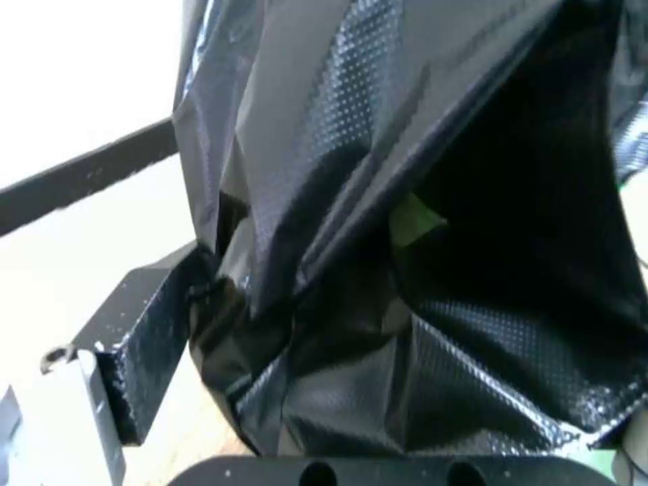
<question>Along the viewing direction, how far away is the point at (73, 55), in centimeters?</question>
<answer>46.9cm</answer>
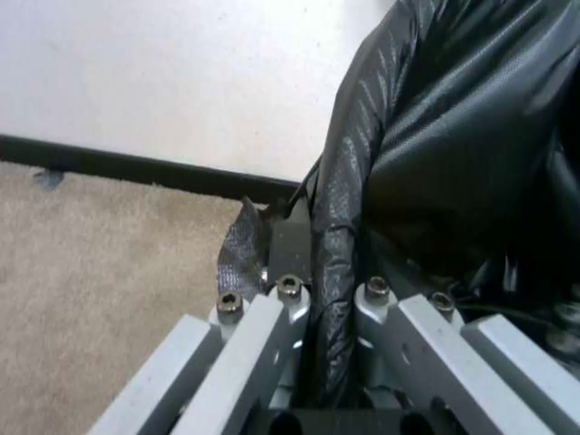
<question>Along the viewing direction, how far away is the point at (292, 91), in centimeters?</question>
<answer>53.8cm</answer>
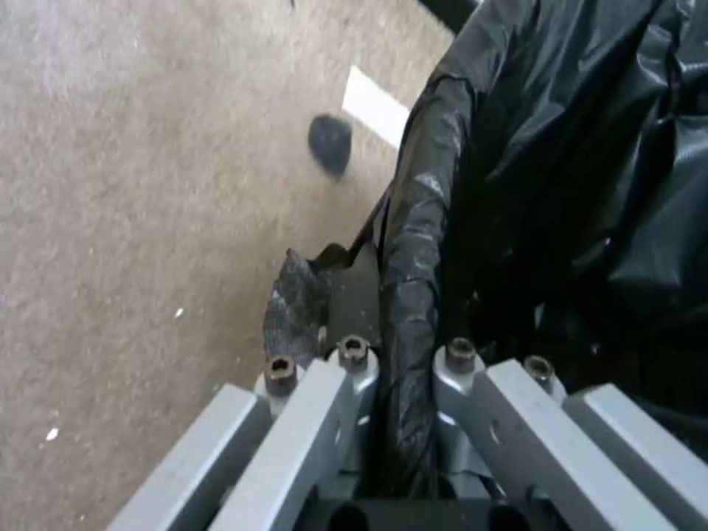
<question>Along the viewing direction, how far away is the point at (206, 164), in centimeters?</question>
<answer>33.2cm</answer>
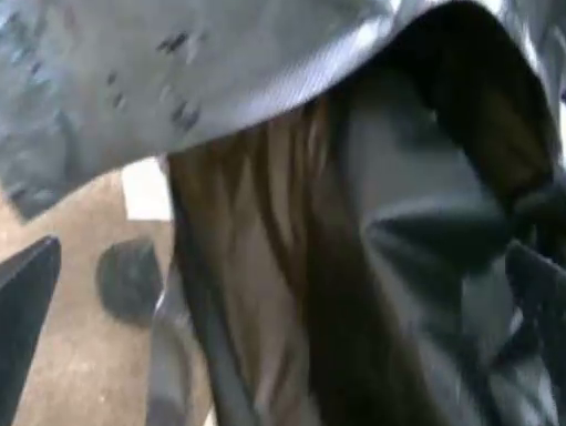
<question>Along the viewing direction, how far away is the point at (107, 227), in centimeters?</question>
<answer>42.0cm</answer>
